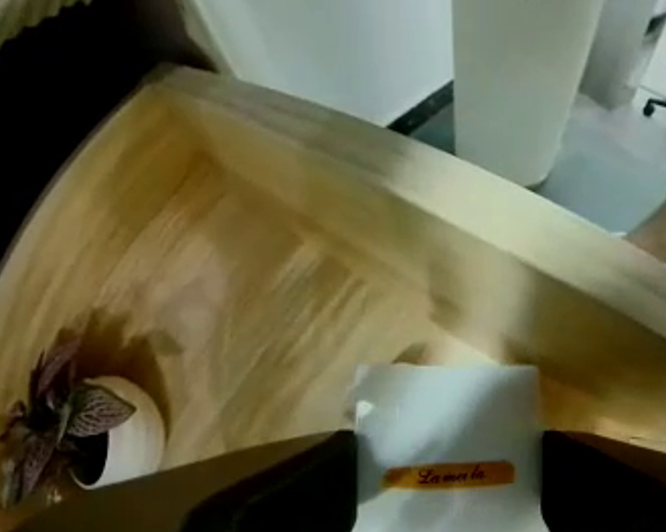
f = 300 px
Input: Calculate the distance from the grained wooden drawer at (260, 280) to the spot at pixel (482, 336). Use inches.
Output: 4.9 in
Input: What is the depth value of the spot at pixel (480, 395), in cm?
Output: 8.2 cm
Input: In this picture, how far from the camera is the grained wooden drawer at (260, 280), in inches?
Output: 7.1 in
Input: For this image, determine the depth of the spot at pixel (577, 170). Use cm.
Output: 69.1 cm
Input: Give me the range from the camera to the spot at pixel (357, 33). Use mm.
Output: 587 mm
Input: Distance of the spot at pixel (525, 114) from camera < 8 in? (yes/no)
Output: no
